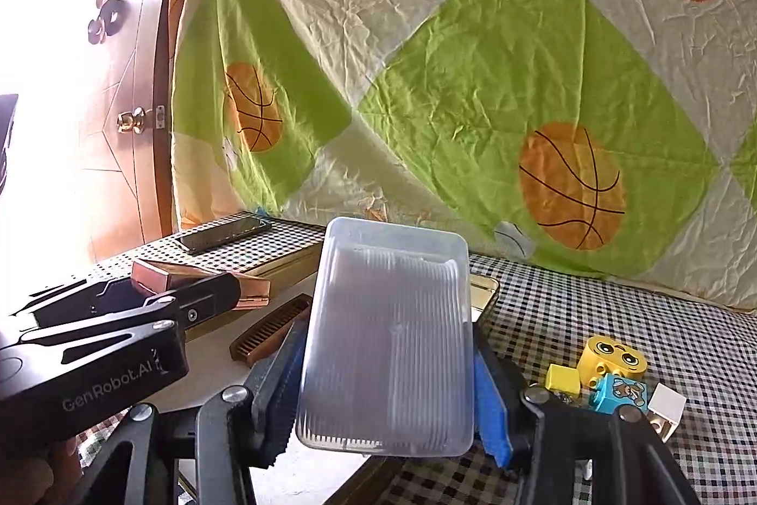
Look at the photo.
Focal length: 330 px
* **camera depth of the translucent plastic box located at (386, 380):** 9.1 centimeters
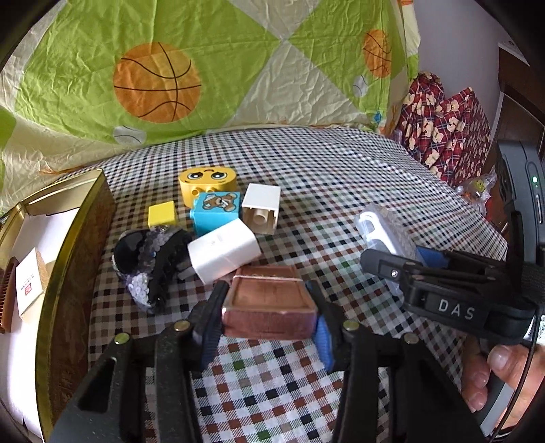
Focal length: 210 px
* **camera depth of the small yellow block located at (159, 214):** 16.1 centimeters
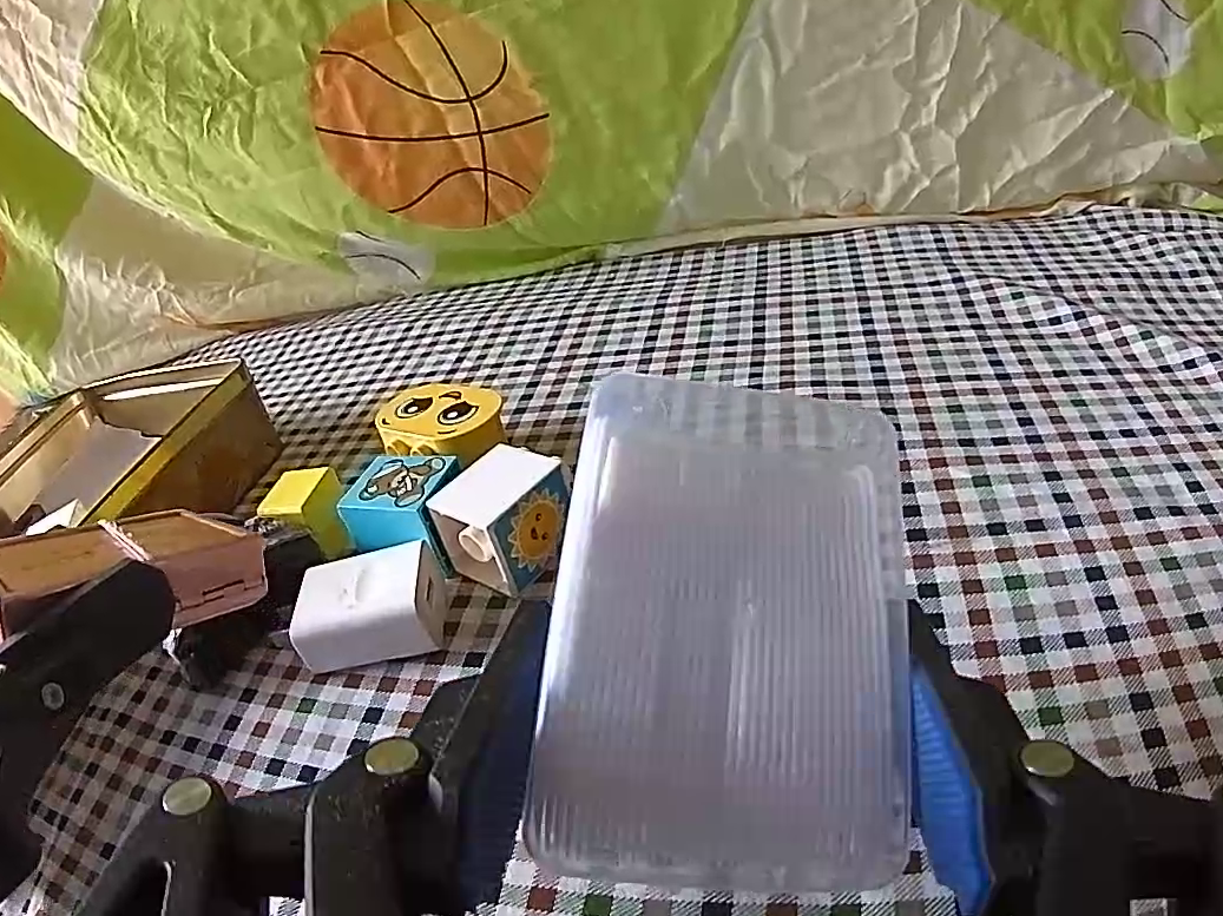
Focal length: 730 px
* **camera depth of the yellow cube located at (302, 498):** 23.9 centimeters
